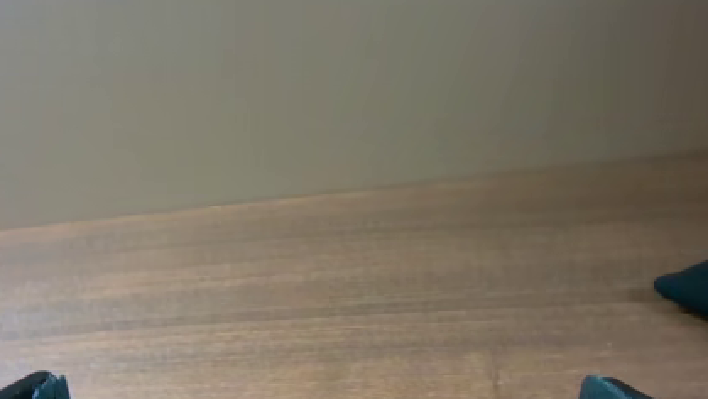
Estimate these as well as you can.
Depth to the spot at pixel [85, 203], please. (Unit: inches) 25.3 inches
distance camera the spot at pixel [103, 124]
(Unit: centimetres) 59.6 centimetres
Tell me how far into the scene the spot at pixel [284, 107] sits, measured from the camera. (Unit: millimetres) 583 millimetres
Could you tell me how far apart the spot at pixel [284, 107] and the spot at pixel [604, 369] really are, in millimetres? 387 millimetres
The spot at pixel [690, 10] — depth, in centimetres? 53.0 centimetres
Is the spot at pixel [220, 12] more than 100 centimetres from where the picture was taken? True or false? false
